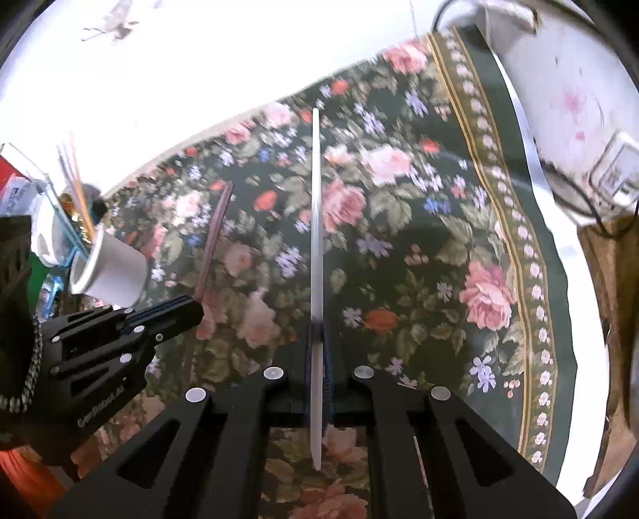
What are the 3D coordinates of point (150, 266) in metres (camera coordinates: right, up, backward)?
(-0.222, -0.003, -0.287)

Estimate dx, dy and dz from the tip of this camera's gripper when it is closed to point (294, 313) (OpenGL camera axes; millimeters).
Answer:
(-15, -3, -64)

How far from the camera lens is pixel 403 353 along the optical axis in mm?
160

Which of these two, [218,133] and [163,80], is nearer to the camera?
[163,80]

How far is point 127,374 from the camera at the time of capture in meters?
0.083

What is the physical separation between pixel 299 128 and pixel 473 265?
263 millimetres

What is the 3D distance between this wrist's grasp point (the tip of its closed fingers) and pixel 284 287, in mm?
82

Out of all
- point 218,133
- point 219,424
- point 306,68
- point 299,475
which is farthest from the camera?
point 218,133

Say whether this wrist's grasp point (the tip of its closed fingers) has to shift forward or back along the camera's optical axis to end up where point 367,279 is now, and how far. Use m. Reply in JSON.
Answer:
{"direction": "forward", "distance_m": 0.057}

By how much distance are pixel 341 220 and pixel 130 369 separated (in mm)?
196

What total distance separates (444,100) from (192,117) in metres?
0.349

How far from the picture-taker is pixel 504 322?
14.5cm

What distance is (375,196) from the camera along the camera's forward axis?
0.721 ft

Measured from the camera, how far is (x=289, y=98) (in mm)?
279

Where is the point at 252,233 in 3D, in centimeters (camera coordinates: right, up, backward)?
(-6.2, 3.1, -24.7)

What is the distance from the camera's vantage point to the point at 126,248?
258mm

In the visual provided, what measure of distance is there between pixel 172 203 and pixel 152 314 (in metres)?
0.258

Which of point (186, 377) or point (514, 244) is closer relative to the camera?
point (514, 244)

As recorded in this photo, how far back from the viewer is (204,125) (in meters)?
0.318

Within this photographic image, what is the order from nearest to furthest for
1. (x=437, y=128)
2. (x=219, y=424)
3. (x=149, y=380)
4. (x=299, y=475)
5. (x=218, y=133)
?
1. (x=219, y=424)
2. (x=299, y=475)
3. (x=437, y=128)
4. (x=149, y=380)
5. (x=218, y=133)

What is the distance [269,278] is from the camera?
21.6 cm

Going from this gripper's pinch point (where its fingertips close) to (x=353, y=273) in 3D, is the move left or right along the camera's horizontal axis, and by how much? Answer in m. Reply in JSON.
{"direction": "right", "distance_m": 0.031}

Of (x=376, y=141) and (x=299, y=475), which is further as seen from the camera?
(x=376, y=141)

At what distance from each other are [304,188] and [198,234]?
14.0 centimetres

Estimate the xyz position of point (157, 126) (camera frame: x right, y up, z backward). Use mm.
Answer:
(-257, 229, -303)

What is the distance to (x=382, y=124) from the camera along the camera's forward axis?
0.238 m

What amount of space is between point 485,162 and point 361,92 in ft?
0.513
